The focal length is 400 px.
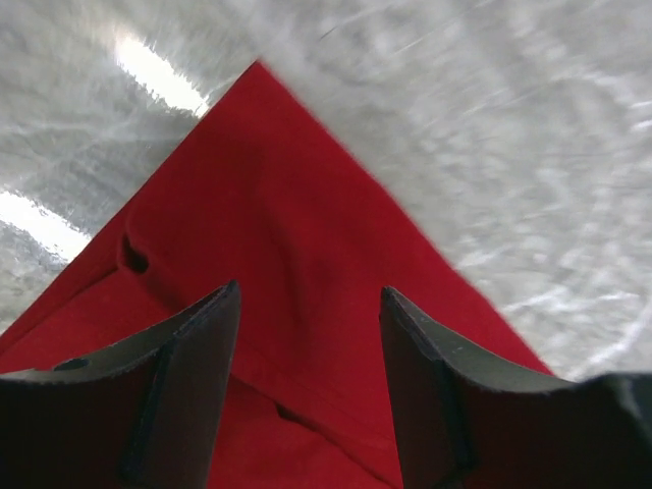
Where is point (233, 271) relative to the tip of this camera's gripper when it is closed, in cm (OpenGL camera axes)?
(-3.9, 0.6, -4.9)

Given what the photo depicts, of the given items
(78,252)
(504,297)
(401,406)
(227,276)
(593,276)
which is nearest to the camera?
(401,406)

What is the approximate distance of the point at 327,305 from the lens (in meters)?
0.223

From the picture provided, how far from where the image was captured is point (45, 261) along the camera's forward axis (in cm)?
17.0

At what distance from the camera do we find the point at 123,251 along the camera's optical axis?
0.585 feet

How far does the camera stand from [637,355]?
1.158ft

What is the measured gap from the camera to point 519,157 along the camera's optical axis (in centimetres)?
24.7

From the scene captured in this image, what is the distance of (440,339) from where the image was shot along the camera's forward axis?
9.3cm

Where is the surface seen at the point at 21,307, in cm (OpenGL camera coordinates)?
(-13.1, -2.6, -17.1)

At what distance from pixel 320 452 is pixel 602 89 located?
0.972 feet

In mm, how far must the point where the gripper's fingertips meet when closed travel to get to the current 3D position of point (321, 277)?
68

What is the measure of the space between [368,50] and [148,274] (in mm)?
151

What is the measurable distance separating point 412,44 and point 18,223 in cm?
20.0

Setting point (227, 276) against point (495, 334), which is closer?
point (227, 276)

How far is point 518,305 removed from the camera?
0.281 meters

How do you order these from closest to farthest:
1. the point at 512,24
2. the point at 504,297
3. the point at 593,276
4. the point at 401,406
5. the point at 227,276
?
the point at 401,406
the point at 227,276
the point at 512,24
the point at 504,297
the point at 593,276

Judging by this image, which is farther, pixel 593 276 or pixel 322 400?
pixel 593 276

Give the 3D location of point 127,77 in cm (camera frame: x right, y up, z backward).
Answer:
(-8.1, 7.0, -16.3)

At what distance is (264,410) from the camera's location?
0.223m

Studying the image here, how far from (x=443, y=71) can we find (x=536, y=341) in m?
0.209

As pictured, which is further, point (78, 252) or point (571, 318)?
point (571, 318)

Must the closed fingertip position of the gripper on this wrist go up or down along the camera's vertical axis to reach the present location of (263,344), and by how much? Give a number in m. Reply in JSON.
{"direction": "down", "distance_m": 0.035}

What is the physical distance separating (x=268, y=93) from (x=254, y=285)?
0.307ft

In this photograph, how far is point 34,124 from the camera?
156mm

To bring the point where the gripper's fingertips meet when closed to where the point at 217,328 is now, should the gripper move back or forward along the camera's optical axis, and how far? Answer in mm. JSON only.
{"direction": "back", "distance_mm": 28}

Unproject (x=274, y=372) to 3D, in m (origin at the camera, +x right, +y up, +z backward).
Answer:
(-0.028, -0.069, -0.220)
